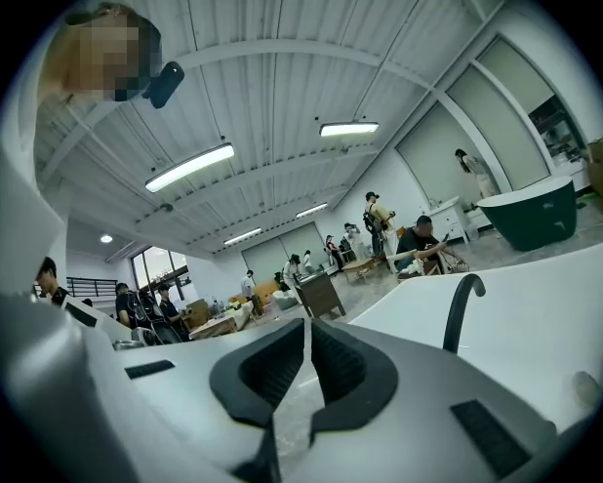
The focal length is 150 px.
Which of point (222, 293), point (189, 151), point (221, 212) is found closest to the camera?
point (189, 151)

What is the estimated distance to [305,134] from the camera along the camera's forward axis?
7.202 ft

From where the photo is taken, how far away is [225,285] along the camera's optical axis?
4.517 meters

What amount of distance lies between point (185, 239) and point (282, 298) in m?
3.232

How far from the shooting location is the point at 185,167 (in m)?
1.382

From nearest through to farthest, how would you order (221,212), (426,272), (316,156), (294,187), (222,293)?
(426,272), (316,156), (221,212), (294,187), (222,293)

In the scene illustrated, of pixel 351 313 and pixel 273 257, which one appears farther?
pixel 273 257

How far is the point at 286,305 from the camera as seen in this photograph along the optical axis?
4191 millimetres

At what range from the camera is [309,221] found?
5.264 m

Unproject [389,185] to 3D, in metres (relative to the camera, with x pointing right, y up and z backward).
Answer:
(2.438, 1.557, -3.586)

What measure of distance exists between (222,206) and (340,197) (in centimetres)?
404.5

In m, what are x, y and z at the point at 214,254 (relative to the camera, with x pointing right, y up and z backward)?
(-3.007, -0.426, -4.660)

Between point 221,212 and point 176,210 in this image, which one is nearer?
point 176,210

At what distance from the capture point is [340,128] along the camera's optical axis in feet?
6.184

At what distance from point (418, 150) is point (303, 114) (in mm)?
2693

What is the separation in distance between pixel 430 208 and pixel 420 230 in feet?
6.836

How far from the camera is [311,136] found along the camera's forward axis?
228.7cm

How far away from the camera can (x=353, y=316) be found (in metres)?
1.964

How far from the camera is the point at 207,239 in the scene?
13.016 feet

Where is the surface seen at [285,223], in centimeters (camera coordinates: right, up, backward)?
(-54.5, 59.5, -495.3)

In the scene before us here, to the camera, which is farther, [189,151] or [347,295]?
[347,295]

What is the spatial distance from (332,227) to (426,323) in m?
4.771

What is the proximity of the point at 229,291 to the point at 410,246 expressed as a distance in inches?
198.16
